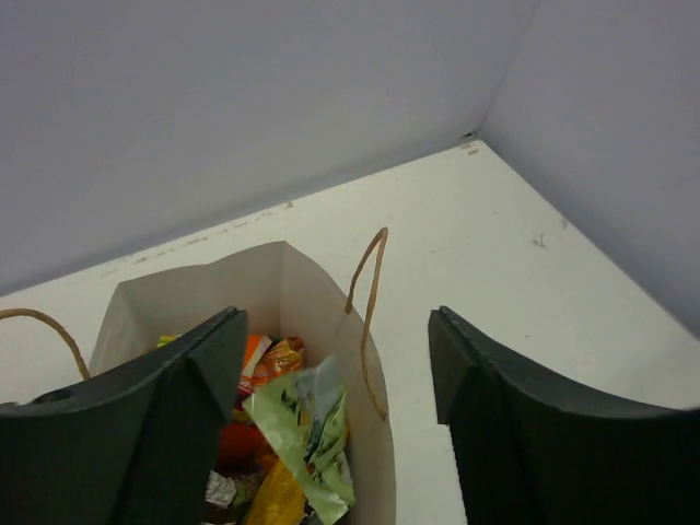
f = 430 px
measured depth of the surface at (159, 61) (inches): 17.2
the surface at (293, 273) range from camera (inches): 12.4
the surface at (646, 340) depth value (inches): 25.7
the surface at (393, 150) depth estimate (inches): 31.6
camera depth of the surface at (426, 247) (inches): 27.0
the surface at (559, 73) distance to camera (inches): 29.6
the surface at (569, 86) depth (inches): 29.3
